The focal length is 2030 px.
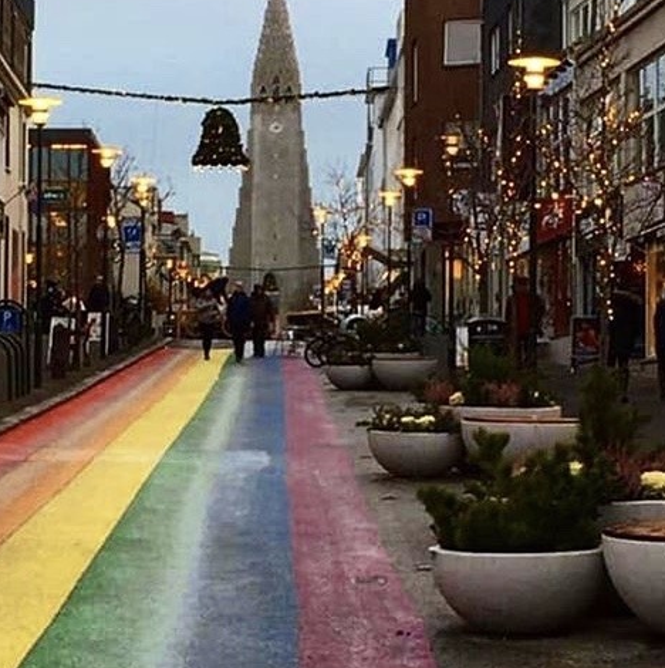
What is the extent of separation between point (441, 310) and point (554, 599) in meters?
62.8

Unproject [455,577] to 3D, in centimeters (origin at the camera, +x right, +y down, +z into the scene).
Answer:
(62, 123, 1031)

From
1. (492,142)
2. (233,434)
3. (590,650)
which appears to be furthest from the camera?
(492,142)

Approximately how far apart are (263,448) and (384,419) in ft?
12.8

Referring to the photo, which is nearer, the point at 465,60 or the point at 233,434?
the point at 233,434

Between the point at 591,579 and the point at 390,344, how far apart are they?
974 inches

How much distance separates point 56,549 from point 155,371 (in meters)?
26.3

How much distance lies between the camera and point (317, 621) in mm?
10973

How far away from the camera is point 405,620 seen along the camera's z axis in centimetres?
1095

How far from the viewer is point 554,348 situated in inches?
1869

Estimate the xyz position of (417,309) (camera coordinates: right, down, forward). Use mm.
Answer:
(2176, -640, 52361)

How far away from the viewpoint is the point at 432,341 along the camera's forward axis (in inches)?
1647

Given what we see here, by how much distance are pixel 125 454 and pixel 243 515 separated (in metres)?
5.56

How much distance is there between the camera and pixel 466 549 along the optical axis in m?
10.3

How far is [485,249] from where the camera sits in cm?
4996

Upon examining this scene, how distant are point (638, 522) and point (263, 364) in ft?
108

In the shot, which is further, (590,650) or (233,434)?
(233,434)

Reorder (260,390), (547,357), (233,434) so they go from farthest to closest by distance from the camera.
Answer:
(547,357) → (260,390) → (233,434)

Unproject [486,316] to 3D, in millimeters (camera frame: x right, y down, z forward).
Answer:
(3807, -439, 50230)

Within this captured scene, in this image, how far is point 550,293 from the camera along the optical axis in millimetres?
56087

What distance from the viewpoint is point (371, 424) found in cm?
1918

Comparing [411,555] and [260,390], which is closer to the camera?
[411,555]

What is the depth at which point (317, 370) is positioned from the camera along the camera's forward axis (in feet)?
133
